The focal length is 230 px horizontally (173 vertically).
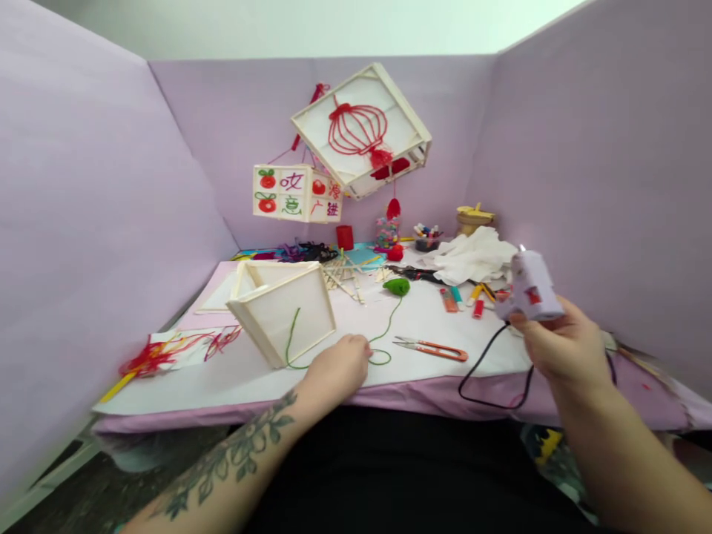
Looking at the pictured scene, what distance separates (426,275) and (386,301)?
0.150m

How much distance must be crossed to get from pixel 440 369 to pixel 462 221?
0.492 metres

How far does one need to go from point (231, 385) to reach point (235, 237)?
635 millimetres

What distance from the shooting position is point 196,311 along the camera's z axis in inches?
20.20

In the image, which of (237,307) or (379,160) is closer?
(237,307)

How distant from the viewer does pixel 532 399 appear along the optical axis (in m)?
0.337

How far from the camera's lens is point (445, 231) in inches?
29.32

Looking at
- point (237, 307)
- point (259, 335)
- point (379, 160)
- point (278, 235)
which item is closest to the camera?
point (237, 307)

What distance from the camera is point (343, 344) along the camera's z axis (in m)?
0.324

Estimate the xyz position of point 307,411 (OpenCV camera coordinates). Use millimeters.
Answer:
(-50, 202, 245)

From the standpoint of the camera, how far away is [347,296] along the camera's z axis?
53.8cm

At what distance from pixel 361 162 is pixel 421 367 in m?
0.493

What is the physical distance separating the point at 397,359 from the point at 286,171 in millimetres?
539

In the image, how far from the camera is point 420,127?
0.417m

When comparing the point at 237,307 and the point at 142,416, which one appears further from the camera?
the point at 142,416

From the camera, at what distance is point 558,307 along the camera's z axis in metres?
0.205

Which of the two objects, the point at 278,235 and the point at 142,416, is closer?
the point at 142,416

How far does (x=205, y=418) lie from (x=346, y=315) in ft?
0.924

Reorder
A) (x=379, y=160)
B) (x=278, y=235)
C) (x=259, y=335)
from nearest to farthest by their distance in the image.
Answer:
(x=259, y=335)
(x=379, y=160)
(x=278, y=235)

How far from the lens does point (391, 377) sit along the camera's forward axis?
1.133 feet

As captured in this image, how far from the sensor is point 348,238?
2.531 ft

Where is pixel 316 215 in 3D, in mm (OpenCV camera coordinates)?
(-93, -163, 558)

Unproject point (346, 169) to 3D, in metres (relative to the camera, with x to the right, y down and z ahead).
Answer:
(-0.019, -0.252, 0.455)
